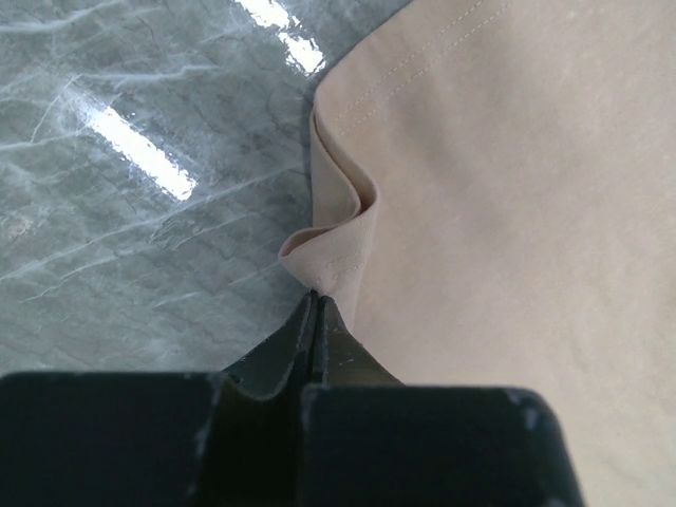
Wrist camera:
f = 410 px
Estimate depth: the tan cloth seen at column 506, row 211.
Answer: Close to 7.5in.
Find the distance between point column 264, row 27 and the camera.
Answer: 5.6in from the camera.
Estimate, in the real 3D scene, the distance from point column 264, row 27 to the tan cloth seen at column 506, row 211.
Answer: Roughly 5.0in.
Given 12in, is point column 427, row 340 nearer the camera than that? (Y/N)
Answer: Y
Estimate how far from the lens point column 416, row 365 is.
Answer: About 8.6in from the camera.
